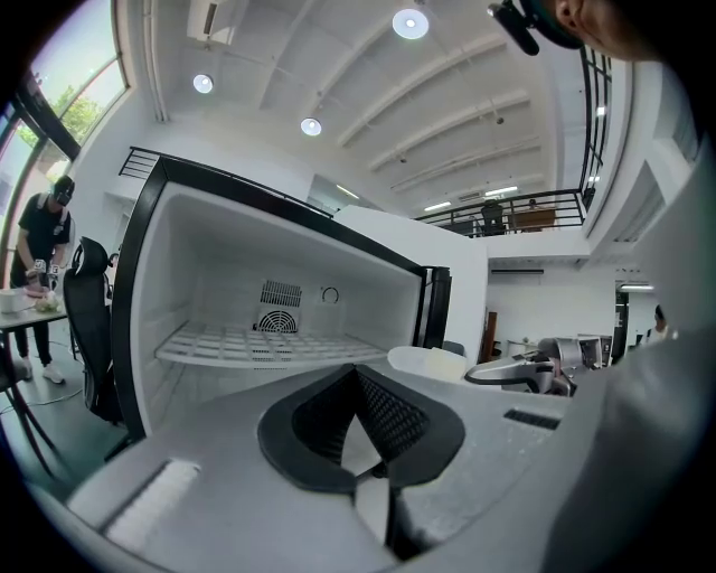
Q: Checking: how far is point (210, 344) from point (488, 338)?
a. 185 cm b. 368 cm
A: b
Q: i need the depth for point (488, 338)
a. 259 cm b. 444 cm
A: a
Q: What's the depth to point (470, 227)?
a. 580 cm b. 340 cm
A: b
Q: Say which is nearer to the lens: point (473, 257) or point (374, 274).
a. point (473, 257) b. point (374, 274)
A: b
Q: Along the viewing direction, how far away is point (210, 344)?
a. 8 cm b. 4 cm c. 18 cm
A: c
